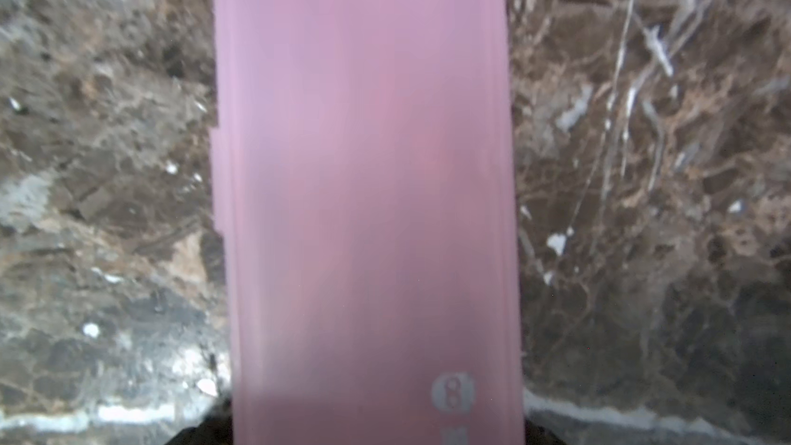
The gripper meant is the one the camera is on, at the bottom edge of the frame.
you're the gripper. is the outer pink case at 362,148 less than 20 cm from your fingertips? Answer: Yes.
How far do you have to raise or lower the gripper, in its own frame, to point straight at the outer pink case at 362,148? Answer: 7.3 cm up.
